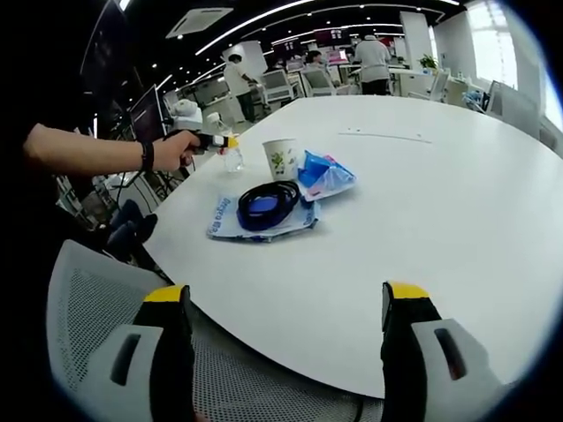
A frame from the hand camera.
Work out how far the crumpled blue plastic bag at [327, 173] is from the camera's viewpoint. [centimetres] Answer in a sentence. By my estimate, the crumpled blue plastic bag at [327, 173] is 28.7cm from the camera.
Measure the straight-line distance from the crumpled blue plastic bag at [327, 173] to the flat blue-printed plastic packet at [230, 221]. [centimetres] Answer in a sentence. Between the crumpled blue plastic bag at [327, 173] and the flat blue-printed plastic packet at [230, 221], the distance is 19.8cm.
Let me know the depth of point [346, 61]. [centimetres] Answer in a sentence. From where the picture was taken, point [346, 61] is about 216.8cm away.
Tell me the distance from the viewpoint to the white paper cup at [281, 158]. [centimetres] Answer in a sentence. The range from the camera to the white paper cup at [281, 158] is 34.0cm.
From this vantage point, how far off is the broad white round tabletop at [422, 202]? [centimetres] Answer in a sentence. In camera coordinates, the broad white round tabletop at [422, 202] has a depth of 25.2cm.
